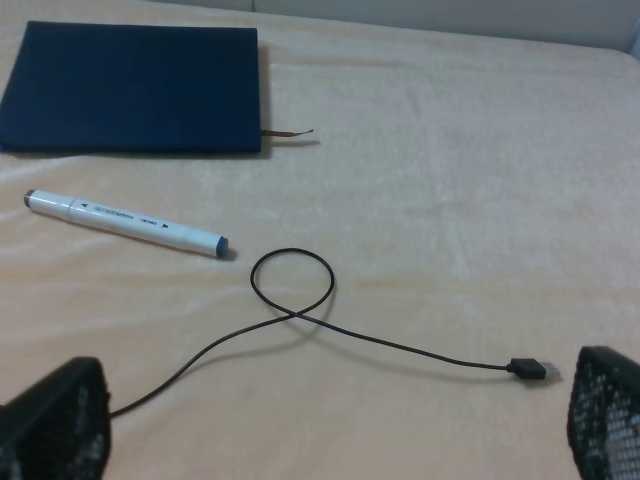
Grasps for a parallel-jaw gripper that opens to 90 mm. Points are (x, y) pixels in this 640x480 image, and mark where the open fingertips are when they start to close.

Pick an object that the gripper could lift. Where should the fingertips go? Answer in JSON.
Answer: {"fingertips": [[112, 246], [135, 210]]}

